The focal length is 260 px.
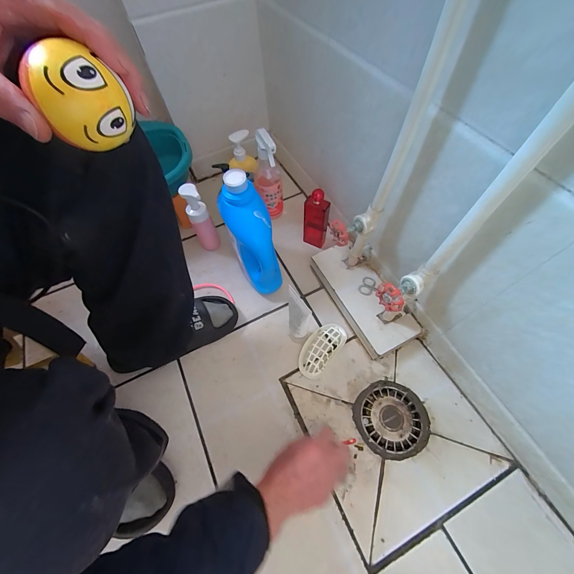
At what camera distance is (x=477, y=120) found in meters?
0.28

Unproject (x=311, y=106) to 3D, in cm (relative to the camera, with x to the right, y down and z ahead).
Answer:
(5.5, -40.0, 58.6)

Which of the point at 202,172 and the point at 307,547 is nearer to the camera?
the point at 307,547

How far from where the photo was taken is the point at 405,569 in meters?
0.39

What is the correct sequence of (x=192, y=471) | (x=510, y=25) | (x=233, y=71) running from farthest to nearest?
1. (x=233, y=71)
2. (x=192, y=471)
3. (x=510, y=25)

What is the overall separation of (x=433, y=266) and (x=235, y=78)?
0.62m

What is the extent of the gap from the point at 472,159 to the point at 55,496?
1.506 feet

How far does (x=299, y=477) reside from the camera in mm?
354

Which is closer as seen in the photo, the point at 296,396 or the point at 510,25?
the point at 510,25

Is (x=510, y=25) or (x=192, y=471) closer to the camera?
(x=510, y=25)

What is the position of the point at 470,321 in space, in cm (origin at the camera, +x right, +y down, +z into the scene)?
(28.7, 5.4, 41.4)

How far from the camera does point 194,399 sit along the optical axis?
0.52m

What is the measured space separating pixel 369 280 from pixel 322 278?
10.5 cm

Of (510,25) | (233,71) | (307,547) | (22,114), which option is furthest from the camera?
(233,71)

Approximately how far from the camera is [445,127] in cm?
31.5

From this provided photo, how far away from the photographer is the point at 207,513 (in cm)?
29.9

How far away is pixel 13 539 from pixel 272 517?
0.933 feet

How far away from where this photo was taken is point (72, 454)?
15.5 cm

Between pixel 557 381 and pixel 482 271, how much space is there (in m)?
0.16

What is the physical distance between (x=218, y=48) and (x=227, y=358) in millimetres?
678

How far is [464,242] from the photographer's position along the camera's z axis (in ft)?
1.15

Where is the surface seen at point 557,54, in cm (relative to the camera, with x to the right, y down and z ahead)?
(22.1, -19.0, 21.6)

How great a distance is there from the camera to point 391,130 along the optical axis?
0.39 metres
